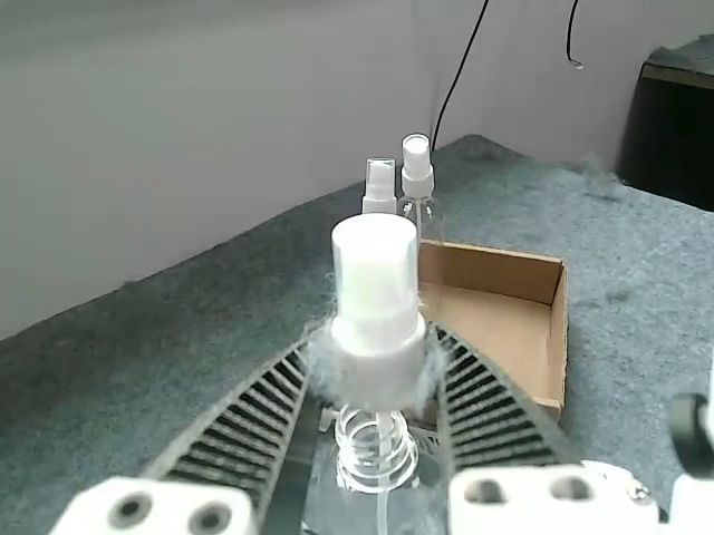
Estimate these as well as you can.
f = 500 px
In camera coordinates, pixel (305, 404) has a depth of 107 millimeters.
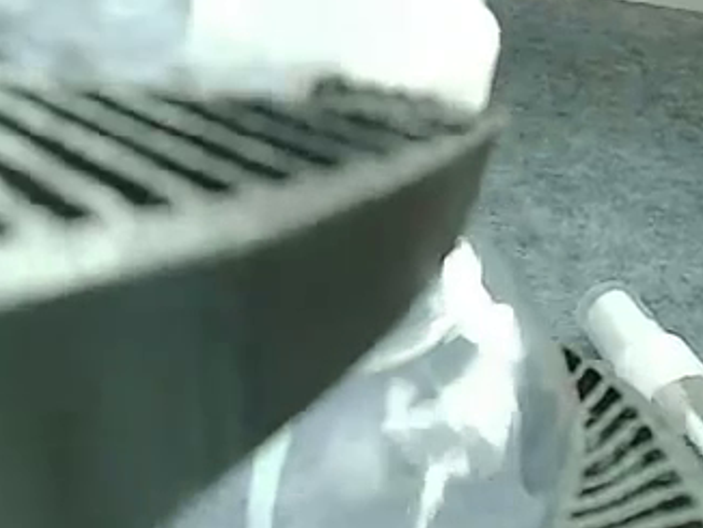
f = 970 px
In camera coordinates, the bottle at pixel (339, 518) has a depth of 86 millimeters.
